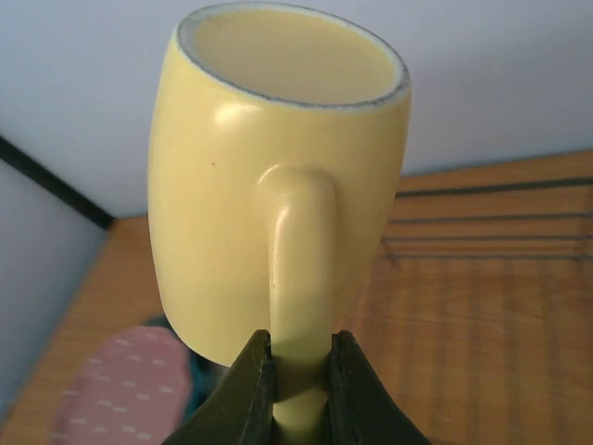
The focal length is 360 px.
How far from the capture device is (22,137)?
66.0 cm

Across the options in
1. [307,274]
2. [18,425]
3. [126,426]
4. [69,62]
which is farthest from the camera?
[18,425]

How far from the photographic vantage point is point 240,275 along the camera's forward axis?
90mm

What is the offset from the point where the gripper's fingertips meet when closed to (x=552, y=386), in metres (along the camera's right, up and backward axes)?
(0.218, -0.108, -0.210)

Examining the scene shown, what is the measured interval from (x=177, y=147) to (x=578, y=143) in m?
0.50

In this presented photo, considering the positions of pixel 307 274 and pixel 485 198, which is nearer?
pixel 307 274

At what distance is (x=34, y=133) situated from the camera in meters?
0.64

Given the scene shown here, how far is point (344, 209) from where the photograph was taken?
83 mm

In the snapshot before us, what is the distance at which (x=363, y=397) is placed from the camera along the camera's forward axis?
0.198ft

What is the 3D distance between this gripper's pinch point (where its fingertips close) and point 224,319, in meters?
0.02

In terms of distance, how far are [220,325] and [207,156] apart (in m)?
0.05

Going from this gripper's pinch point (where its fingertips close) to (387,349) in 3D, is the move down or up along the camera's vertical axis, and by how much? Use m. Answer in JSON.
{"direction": "down", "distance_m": 0.105}

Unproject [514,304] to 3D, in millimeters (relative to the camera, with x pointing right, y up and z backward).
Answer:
(216, -83, -355)

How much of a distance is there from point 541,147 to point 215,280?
1.575 ft

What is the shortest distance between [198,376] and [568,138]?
0.51 meters

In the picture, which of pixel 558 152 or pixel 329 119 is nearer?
pixel 329 119

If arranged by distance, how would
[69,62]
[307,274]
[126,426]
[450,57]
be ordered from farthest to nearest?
1. [69,62]
2. [126,426]
3. [450,57]
4. [307,274]

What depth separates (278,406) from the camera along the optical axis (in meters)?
0.08

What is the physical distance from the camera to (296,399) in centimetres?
7.8

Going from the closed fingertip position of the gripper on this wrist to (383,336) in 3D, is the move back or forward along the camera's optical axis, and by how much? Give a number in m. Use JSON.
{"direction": "forward", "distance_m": 0.300}

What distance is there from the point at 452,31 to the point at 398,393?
35.8 centimetres

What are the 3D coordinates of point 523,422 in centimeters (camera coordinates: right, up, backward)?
(19.1, -16.9, -30.1)

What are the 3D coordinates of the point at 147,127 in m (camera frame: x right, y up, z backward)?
(-0.230, 0.145, -0.560)

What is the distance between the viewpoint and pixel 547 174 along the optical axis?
1.371ft

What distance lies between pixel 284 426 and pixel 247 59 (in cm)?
8.3

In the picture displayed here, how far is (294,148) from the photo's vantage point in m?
0.07

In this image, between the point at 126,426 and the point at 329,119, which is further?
the point at 126,426
